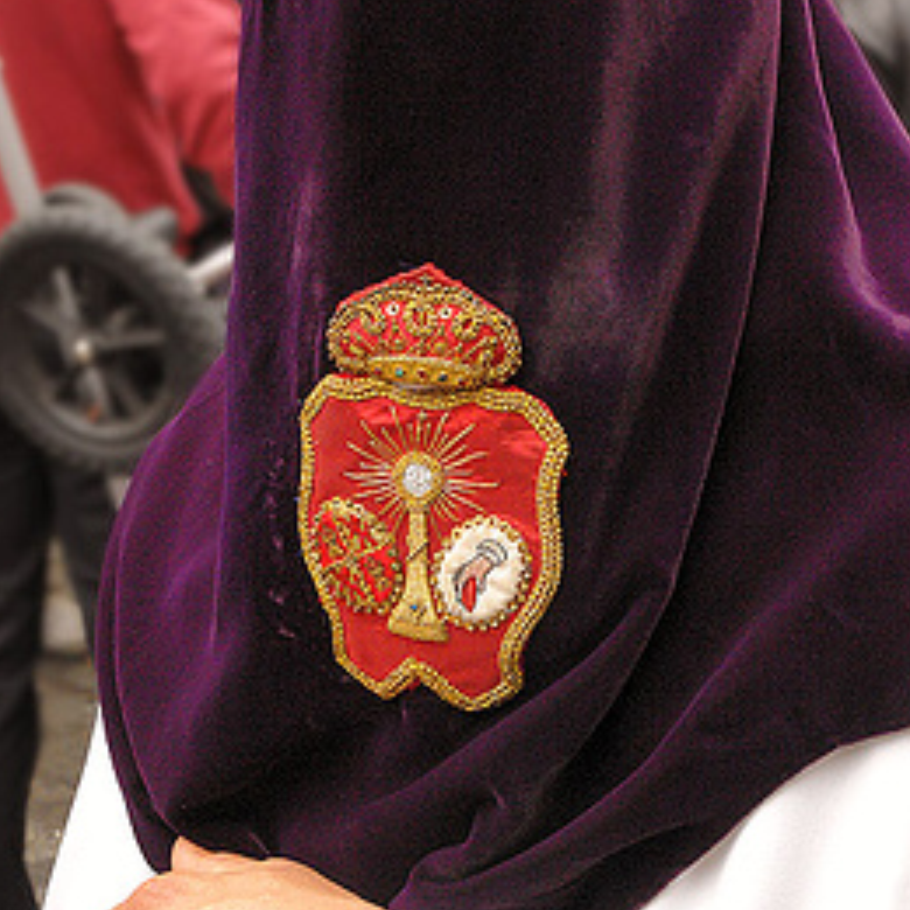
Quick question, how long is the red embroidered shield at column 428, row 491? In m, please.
It's 0.171 meters long.
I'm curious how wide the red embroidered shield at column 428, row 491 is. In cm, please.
I'd put it at 10.2 centimeters.
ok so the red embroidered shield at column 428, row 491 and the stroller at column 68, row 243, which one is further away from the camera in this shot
The stroller is farther.
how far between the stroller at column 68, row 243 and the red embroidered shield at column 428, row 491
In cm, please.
~107.9 centimeters
